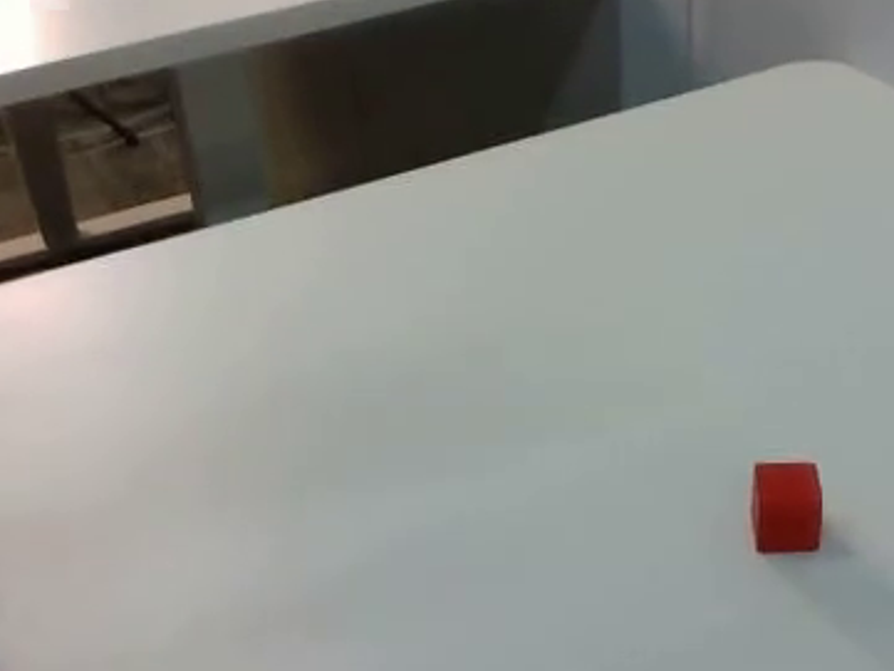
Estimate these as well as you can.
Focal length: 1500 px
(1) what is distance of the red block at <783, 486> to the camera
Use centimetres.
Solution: 66.9 cm, roughly.
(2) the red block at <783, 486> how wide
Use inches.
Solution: Looks like 1.1 in.
